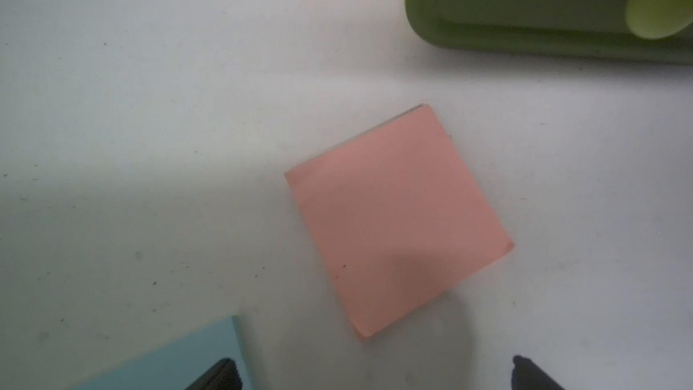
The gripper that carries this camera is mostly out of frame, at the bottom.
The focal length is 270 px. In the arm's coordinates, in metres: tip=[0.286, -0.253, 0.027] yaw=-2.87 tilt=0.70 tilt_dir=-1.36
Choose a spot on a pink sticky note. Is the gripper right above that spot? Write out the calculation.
Pink sticky note: at (405, 226)
Where the gripper would land: (379, 358)
Gap right in the image ≈ 0.012 m
Gap up in the image ≈ 0.053 m
Image right, in the arm's axes = (cos(yaw), sin(yaw)) = (cos(-2.87), sin(-2.87)) = (-0.963, -0.268)
Image up, in the arm's axes = (-sin(yaw), cos(yaw)) = (0.268, -0.963)
Move = gap right × image right + gap up × image up = 0.012 × (-0.963, -0.268) + 0.053 × (0.268, -0.963) = (0.003, -0.054) m
Target = tip + move = (0.286, -0.253) + (0.003, -0.054) = (0.289, -0.307) m
Distance to move = √(0.003² + (-0.054)²) = 0.054 m
Lined up (within 0.02 m)? 0.054 ≥ 0.02, so no
